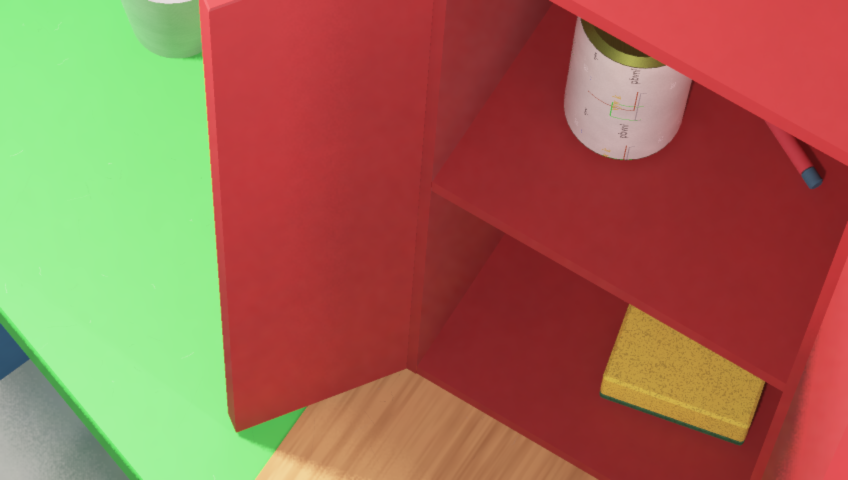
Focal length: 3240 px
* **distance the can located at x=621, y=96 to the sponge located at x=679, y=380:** 0.34 m.
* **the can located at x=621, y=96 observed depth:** 1.70 m.
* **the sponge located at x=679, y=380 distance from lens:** 1.99 m.
